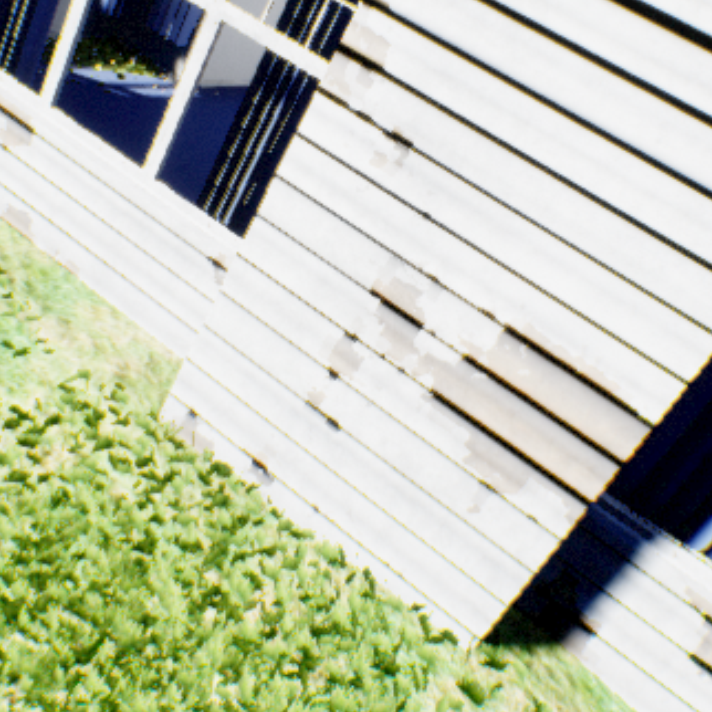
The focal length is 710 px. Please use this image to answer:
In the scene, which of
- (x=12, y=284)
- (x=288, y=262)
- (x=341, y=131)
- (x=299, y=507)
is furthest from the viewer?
(x=12, y=284)

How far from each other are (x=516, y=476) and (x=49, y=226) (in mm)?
3424

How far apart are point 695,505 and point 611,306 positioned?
1.63 meters

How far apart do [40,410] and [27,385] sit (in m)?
0.21

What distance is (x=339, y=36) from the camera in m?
3.90

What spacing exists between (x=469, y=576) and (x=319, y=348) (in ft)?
4.25

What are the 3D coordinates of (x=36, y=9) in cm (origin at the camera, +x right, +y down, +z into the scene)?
(-217, -235, 443)

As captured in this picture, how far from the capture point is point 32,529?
126 inches

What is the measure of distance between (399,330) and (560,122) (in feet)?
3.90

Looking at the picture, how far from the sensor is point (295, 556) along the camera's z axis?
11.9 feet

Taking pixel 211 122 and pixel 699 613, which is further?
pixel 211 122

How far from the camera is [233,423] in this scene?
12.8ft

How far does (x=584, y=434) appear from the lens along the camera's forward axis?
126 inches

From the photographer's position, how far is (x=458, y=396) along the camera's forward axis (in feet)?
11.0

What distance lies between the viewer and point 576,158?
2790 mm

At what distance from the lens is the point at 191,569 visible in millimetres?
3410

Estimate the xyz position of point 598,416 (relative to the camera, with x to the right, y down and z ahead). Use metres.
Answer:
(1.04, 0.23, 3.15)

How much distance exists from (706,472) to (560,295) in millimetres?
1679

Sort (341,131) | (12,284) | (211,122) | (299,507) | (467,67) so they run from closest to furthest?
(467,67)
(341,131)
(299,507)
(12,284)
(211,122)

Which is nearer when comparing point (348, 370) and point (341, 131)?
point (341, 131)

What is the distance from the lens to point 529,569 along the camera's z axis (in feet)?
11.6

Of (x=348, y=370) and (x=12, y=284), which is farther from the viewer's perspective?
(x=12, y=284)

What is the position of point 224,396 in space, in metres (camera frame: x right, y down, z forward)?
(-0.70, 0.18, 3.87)
